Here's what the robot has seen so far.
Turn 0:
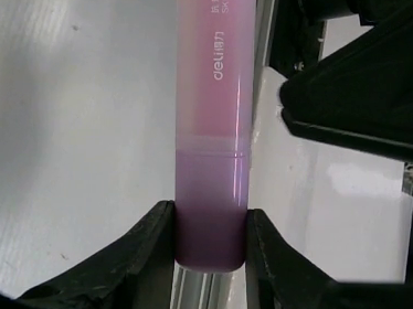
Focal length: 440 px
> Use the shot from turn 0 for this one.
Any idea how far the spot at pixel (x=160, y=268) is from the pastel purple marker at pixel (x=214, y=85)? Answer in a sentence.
That's roughly 5.4 cm.
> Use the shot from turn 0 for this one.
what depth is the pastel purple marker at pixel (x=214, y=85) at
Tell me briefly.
Close to 12.8 cm.
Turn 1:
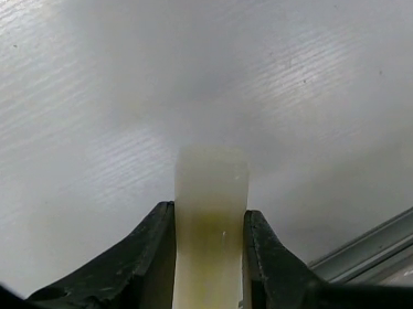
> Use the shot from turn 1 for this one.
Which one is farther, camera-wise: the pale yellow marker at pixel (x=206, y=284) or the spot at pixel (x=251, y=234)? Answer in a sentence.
The pale yellow marker at pixel (x=206, y=284), it's more distant.
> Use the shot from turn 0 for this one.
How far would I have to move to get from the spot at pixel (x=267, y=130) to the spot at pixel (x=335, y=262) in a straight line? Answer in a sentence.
The distance is about 25.9 cm.
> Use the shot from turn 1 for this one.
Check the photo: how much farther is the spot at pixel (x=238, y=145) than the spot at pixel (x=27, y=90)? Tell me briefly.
Just about 5.0 cm.
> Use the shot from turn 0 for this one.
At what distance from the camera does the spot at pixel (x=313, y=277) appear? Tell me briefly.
Depth: 8.3 cm.
